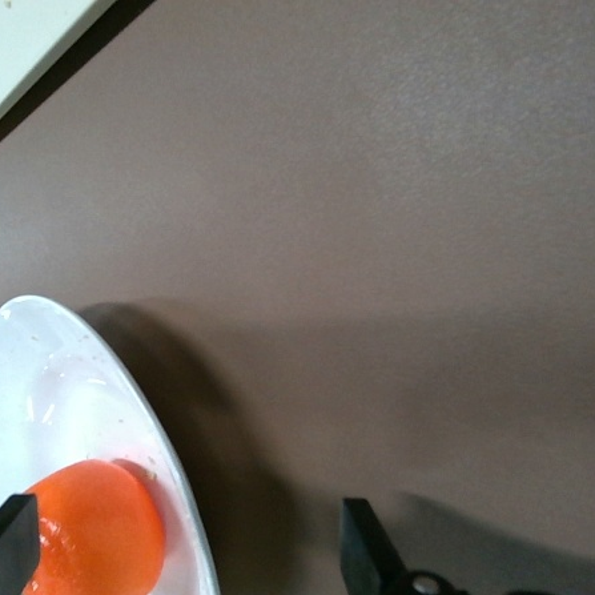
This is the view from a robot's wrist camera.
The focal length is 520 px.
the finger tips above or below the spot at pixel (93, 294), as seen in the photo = below
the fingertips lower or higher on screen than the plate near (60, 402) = lower
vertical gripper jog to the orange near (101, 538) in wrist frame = 33 millimetres down
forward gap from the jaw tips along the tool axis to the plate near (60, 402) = 119 millimetres
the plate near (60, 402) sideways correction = 80 millimetres left
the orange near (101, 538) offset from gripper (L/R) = 40 millimetres left
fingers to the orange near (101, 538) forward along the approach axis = 40 millimetres
